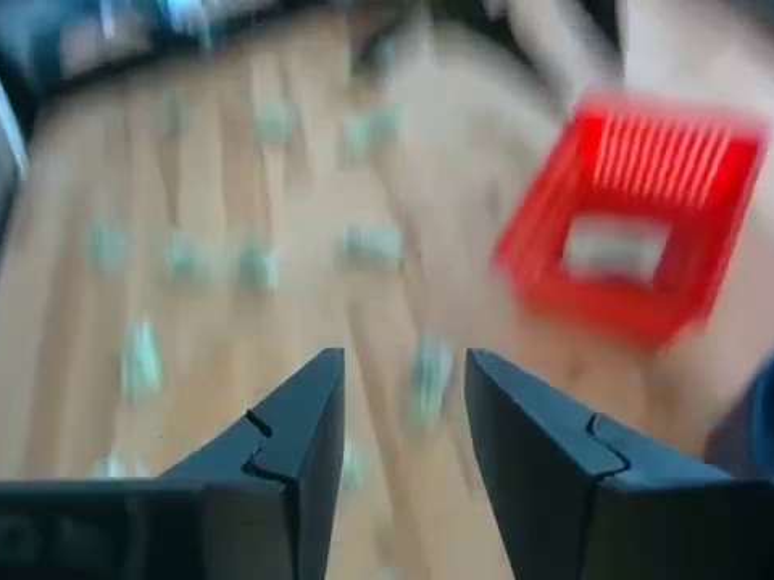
Should you shift left or right to be lined up with the red basket @ (x=650, y=169)? Answer: right
What distance along the pointing axis separates the jaws from the red basket @ (x=650, y=169) in cm? Answer: approx. 27.2cm
